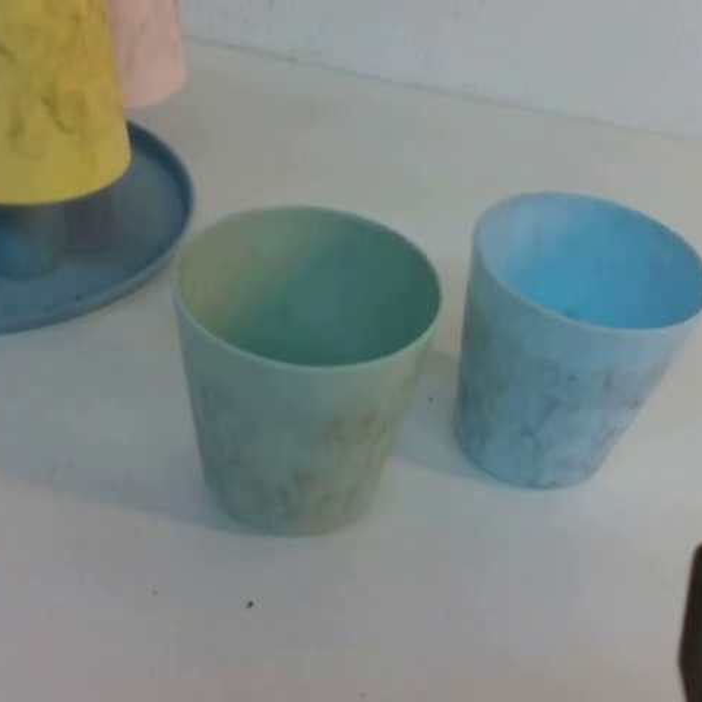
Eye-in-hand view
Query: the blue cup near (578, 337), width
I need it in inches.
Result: roughly 2.7 inches
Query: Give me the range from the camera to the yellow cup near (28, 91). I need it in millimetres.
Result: roughly 288 millimetres
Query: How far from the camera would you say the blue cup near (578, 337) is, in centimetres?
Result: roughly 26.3 centimetres
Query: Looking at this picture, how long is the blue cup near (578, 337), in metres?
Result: roughly 0.105 metres
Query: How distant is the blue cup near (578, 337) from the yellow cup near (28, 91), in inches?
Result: roughly 7.5 inches
